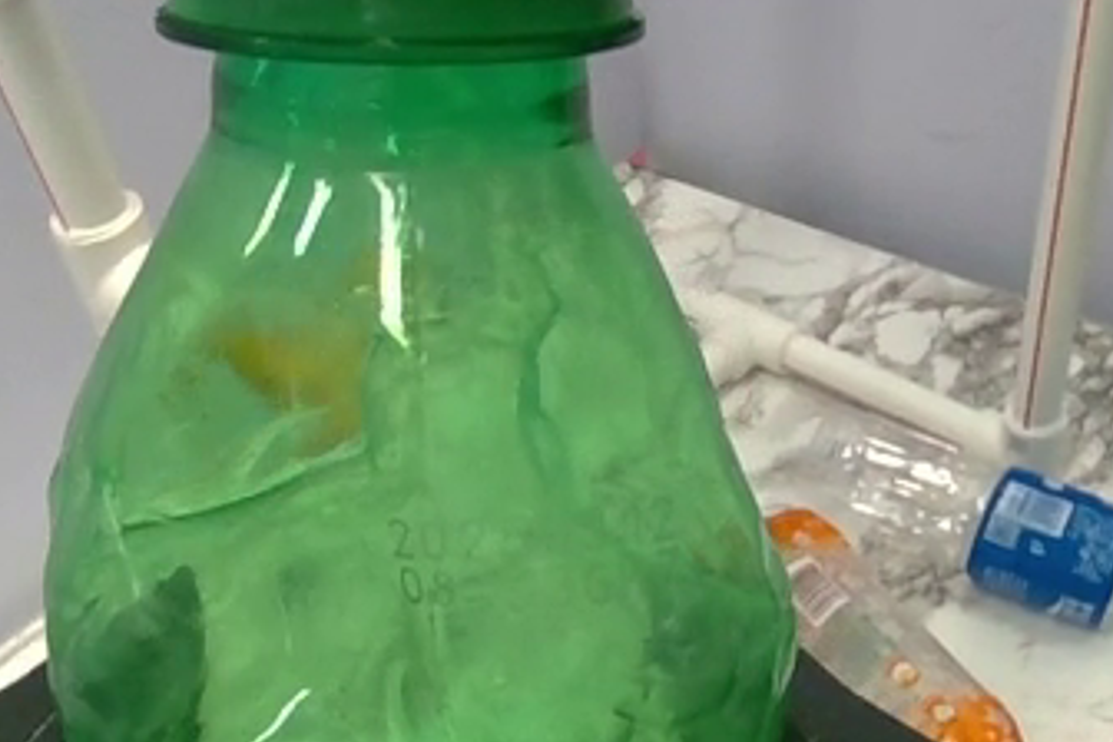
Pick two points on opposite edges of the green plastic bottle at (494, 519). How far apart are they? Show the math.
True size ≈ 5.0 cm
Opposite edges: (52, 554), (749, 499)
Apparent size = sqrt((749 - 52)^2 + (554 - 499)^2) = 699 px
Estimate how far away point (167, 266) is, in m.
0.086
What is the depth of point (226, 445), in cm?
8.3
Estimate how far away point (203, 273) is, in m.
0.083
